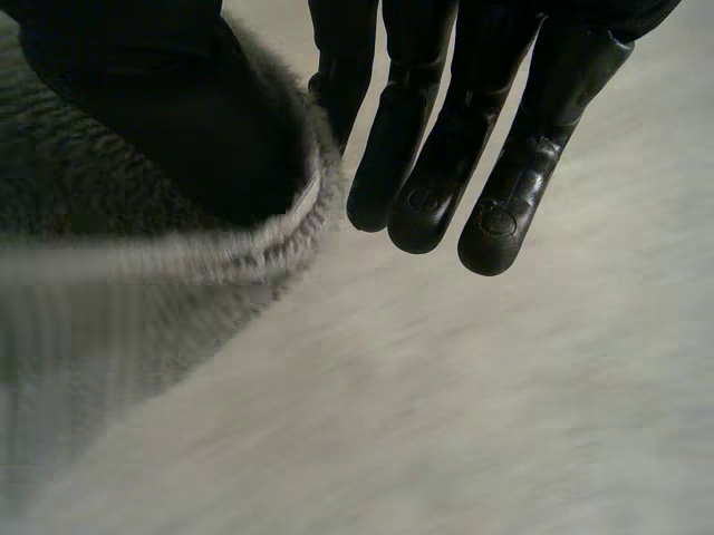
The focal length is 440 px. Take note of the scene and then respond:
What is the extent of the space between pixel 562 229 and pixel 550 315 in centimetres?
6.2

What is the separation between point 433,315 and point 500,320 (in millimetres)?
44

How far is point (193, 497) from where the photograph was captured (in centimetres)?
25.6

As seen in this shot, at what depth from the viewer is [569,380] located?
0.922ft

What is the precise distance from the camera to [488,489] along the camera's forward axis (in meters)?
0.265

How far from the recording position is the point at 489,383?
10.92 inches

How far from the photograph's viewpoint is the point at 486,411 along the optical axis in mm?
274

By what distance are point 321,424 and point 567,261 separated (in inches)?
7.66

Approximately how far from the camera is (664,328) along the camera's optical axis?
0.292 meters

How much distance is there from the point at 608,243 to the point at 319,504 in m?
0.255

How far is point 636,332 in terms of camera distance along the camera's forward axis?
29.0 centimetres

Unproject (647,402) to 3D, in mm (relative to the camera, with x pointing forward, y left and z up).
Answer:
(281, -190, -90)

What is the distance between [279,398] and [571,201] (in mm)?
238

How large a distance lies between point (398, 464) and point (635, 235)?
0.224 metres

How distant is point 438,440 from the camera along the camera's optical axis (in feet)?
0.883

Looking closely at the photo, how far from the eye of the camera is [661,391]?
0.927 ft

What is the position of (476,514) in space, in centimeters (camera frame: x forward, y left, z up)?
(26.2, -7.4, -15.0)

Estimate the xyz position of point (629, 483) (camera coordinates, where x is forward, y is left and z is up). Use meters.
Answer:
(0.269, -0.171, -0.136)
